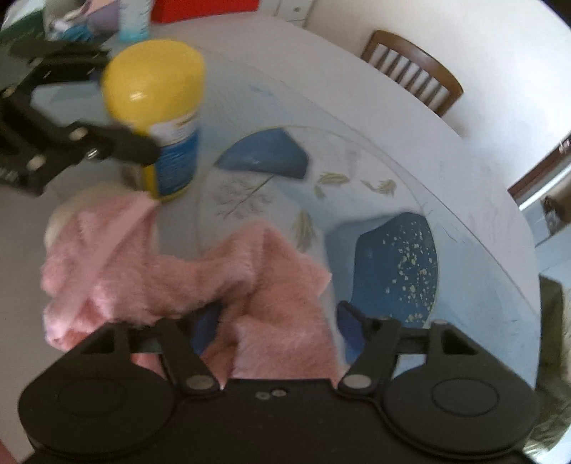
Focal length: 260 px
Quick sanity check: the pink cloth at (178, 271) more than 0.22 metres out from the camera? no
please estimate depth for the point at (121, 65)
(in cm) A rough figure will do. I'd estimate 9 centimetres.
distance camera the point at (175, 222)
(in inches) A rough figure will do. The camera is 7 inches from the point at (175, 222).
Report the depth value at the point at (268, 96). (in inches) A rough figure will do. 11 inches, roughly.
